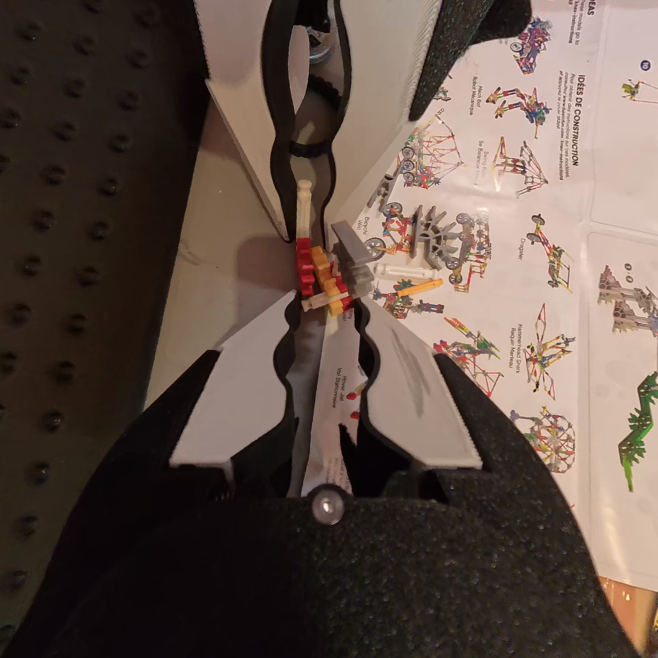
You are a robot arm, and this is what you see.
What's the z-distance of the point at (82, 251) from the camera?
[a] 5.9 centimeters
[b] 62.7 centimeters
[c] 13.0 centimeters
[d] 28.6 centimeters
[c]

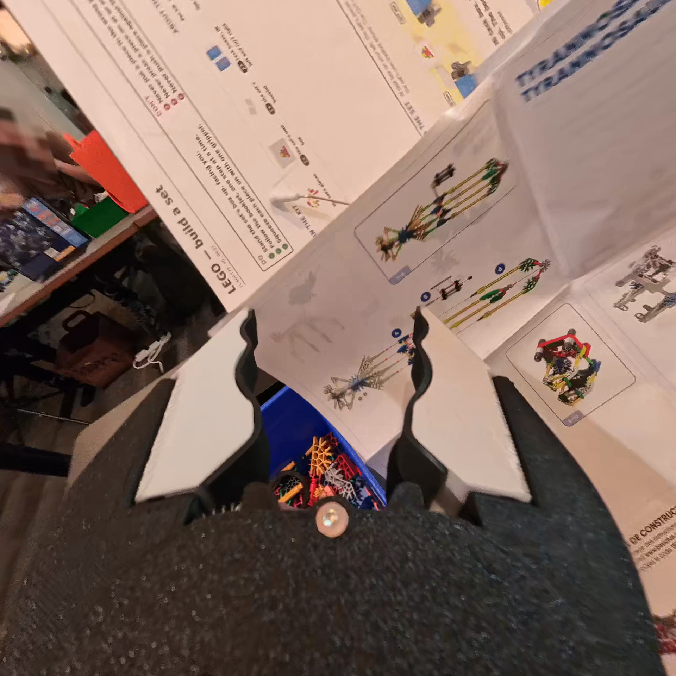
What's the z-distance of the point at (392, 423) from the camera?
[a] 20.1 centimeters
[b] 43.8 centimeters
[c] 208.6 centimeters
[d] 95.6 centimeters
[a]

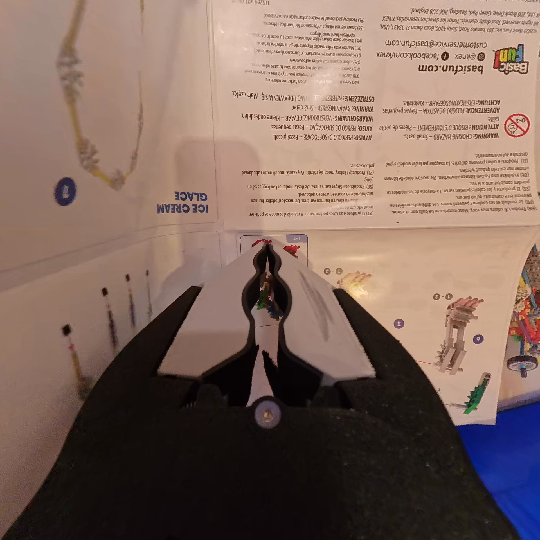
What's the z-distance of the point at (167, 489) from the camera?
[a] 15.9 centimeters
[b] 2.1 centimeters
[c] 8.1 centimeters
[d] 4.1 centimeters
[d]

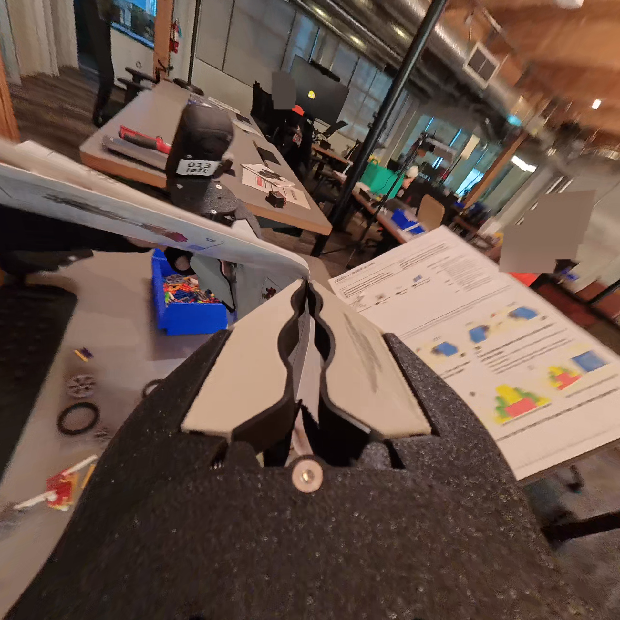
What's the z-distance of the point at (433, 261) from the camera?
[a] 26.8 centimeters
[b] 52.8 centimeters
[b]

